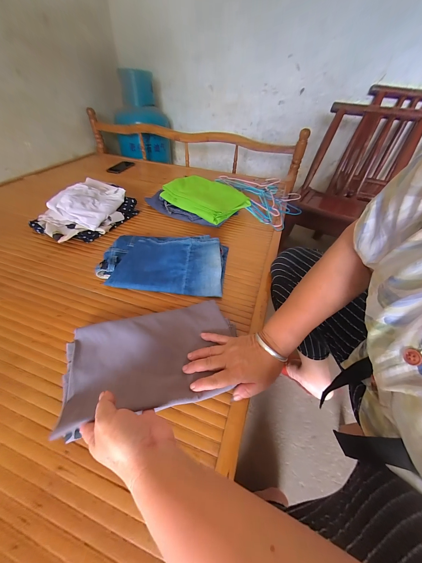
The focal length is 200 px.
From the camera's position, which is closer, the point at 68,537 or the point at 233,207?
the point at 68,537

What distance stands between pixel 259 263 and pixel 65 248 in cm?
55.2

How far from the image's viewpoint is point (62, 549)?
0.224 metres

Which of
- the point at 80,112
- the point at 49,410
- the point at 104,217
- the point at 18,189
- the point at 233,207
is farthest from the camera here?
the point at 80,112

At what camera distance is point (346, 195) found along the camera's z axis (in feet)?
3.481

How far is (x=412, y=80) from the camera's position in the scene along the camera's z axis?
42.27 inches

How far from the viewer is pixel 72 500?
0.248 meters

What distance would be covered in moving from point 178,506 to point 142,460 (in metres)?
0.047

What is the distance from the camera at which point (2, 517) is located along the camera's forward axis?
0.237m

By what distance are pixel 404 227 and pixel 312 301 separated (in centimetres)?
13.8

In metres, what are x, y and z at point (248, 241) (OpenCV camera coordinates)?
(0.120, -0.127, 0.656)

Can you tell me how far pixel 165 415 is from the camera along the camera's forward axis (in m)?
0.313

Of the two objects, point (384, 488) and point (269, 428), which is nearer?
point (384, 488)

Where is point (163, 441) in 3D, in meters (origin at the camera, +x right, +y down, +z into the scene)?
(-0.048, 0.161, 0.206)

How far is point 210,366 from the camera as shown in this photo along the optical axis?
32.2 centimetres

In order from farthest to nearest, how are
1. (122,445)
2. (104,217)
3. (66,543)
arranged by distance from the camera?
(104,217) > (66,543) > (122,445)

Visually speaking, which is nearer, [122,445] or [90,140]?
[122,445]

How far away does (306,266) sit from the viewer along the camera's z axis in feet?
1.460

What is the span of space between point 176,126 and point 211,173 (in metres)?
0.989

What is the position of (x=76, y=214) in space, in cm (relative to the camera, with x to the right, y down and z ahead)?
(-38.6, -19.3, 58.5)

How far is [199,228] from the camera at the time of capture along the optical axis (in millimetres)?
691

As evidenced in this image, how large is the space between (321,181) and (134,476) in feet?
5.566

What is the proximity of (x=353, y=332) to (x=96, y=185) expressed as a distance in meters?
0.859
